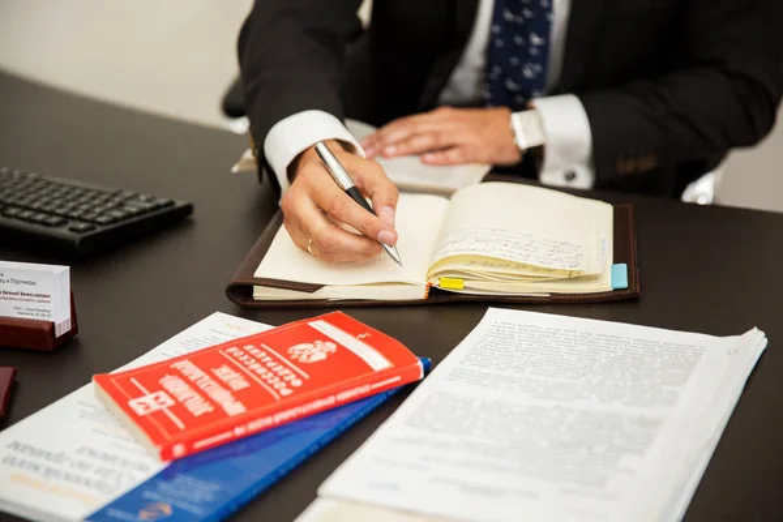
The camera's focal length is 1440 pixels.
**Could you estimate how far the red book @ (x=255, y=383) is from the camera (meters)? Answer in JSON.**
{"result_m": 0.918}

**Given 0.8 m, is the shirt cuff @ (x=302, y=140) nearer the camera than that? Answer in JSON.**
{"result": false}

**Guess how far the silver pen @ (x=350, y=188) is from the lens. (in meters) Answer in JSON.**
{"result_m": 1.119}

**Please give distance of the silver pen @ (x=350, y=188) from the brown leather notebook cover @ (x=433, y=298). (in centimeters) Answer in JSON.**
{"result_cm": 12.0}

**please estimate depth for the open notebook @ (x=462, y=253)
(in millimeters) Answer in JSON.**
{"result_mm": 1057}

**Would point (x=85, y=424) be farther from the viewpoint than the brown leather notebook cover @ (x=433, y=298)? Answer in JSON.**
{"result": false}

